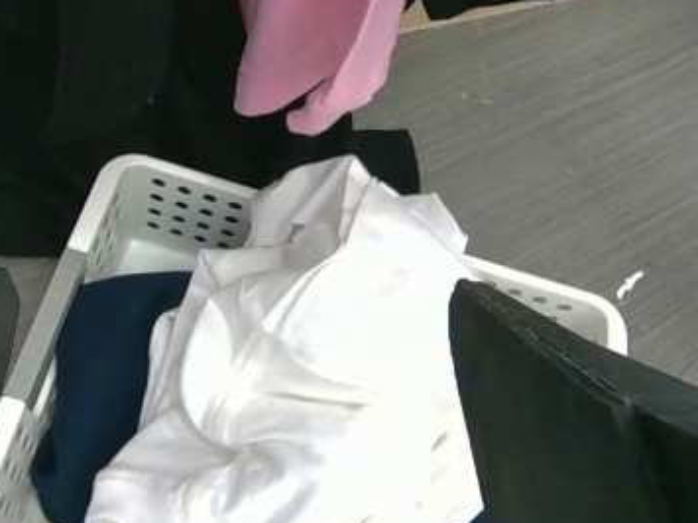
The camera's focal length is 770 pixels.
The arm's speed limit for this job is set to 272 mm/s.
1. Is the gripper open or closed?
Open
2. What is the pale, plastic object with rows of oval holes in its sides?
A laundry basket
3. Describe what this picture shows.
A pale perforated plastic basket holds white and navy fabric on a grey wood-look floor, with black and pink fabric beside it and a dark gripper part at the edge.
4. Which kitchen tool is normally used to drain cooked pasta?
A colander
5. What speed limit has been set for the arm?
The arm's speed limit is 272 mm/s.
6. What's the camera depth reading for the basket at (183, 209) in cm?
43.5 centimetres, roughly.
